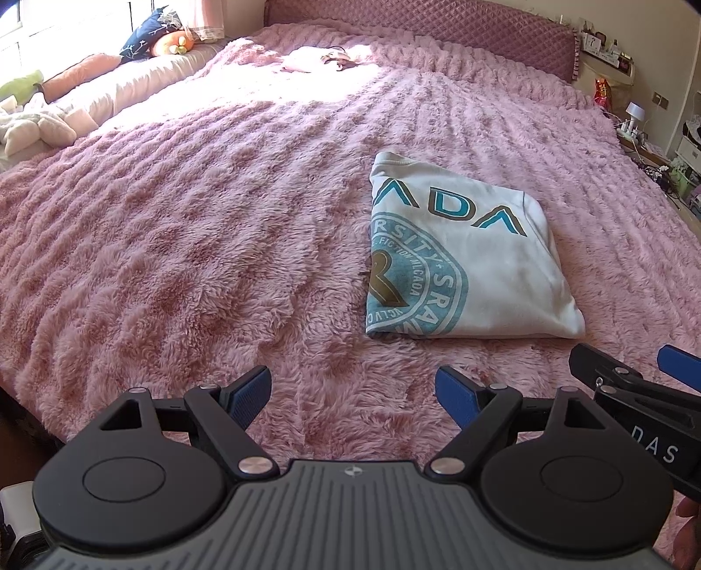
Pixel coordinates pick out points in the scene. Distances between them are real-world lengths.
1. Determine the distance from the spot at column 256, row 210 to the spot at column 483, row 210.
roughly 12.4 inches
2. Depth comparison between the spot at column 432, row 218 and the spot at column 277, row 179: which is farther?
The spot at column 277, row 179 is the more distant one.
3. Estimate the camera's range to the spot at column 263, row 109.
Maybe 29.3 inches.
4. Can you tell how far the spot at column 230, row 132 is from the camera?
It's 23.7 inches away.
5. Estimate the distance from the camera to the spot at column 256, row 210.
It's 17.0 inches away.
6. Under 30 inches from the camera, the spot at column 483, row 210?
yep
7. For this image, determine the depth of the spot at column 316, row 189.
I'd estimate 18.3 inches.
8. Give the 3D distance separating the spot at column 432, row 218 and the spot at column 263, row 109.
I get 24.4 inches.
